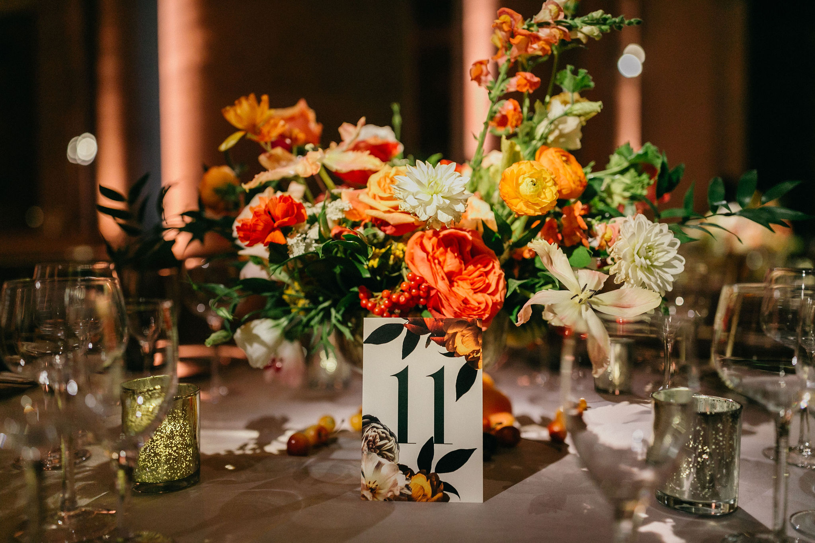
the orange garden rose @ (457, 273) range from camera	0.566 metres
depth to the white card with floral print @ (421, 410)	0.561 metres
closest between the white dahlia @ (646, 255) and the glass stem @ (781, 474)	The glass stem
